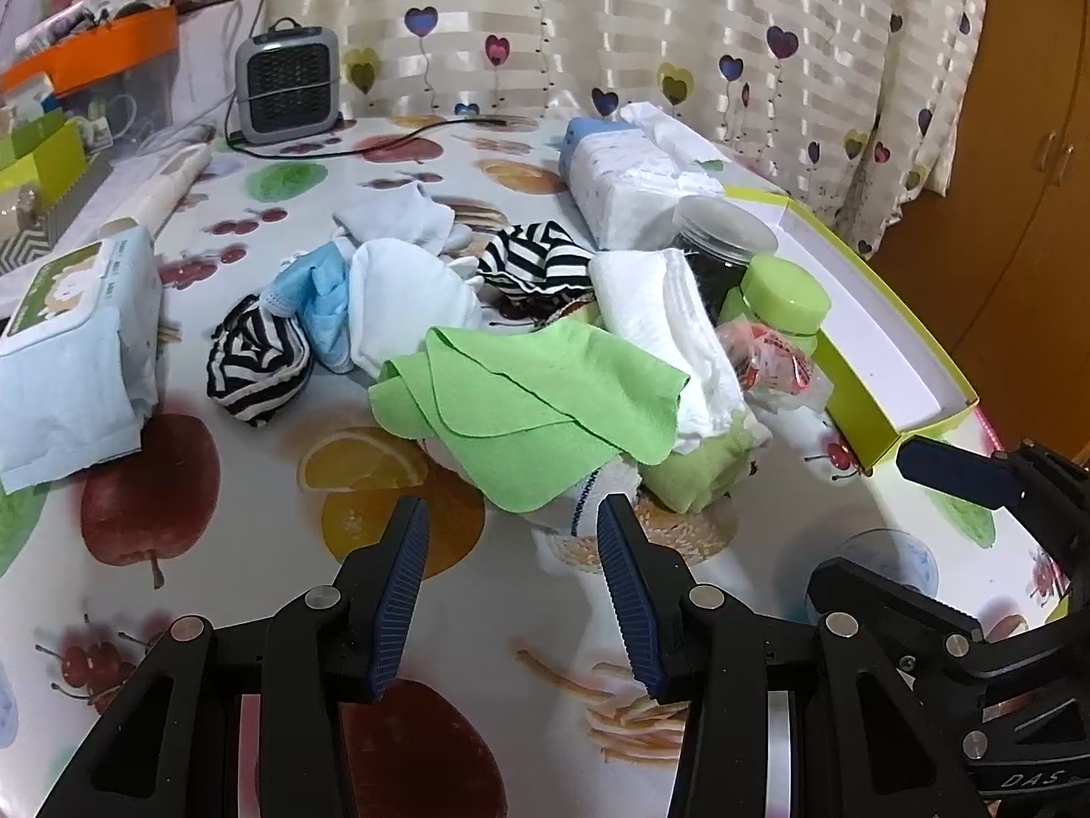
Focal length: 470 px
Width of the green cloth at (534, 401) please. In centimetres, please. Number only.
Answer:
8.6
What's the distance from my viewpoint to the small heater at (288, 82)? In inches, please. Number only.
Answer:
15.6
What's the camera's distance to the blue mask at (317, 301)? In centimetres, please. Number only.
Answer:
19.2
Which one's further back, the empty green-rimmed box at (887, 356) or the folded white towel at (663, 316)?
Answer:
empty green-rimmed box
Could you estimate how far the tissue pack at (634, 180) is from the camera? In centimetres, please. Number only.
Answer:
28.0
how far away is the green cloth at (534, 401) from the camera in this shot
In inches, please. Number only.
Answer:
6.1
